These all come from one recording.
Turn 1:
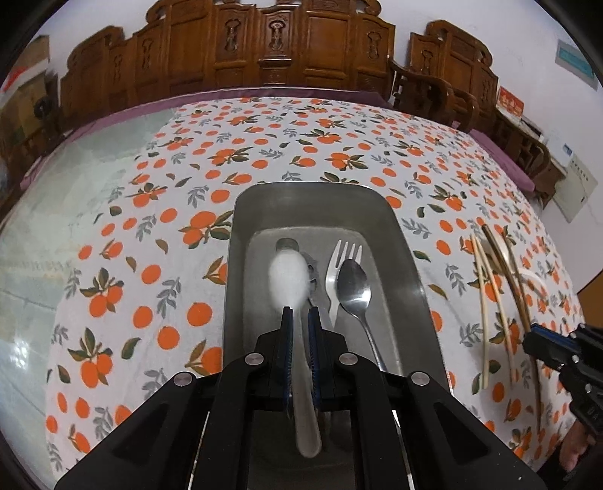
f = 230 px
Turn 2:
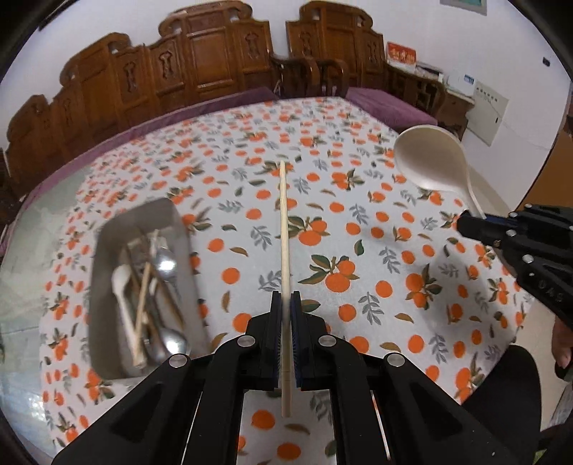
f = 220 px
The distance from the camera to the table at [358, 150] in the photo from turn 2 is 0.400 metres.
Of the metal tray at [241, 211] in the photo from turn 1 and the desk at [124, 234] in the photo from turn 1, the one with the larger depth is the desk.
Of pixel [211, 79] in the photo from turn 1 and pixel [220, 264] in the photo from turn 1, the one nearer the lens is pixel [220, 264] in the photo from turn 1.
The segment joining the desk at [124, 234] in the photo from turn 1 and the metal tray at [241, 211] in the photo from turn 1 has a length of 0.156 metres.
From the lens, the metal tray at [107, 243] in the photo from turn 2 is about 0.229 metres away.
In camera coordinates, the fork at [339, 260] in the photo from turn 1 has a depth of 0.183 metres.
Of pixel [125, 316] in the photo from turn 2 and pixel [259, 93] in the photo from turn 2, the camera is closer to pixel [125, 316] in the photo from turn 2.
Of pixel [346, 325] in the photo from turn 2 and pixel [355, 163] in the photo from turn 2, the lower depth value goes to pixel [346, 325] in the photo from turn 2.
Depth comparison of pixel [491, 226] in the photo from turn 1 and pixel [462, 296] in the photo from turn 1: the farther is pixel [491, 226] in the photo from turn 1.
